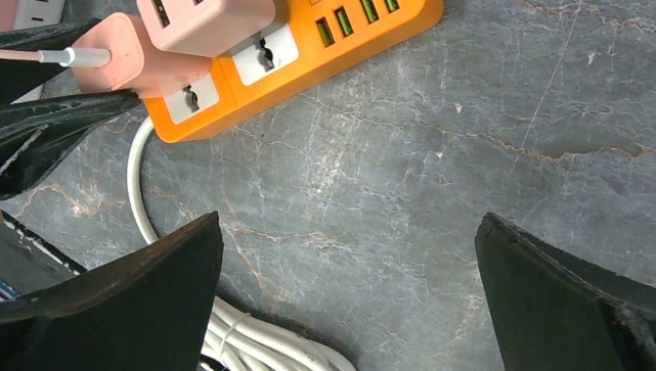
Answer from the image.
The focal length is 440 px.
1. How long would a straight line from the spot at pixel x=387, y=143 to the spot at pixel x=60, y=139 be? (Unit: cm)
15.4
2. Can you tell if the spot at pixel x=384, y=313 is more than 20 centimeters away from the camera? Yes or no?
yes
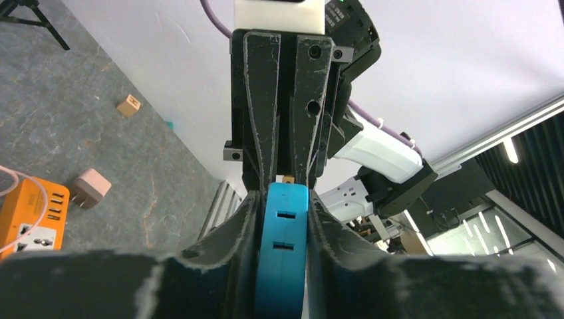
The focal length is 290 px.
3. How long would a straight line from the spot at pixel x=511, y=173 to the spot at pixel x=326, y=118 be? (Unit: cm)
417.6
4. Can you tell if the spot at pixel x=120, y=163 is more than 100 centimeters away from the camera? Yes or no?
no
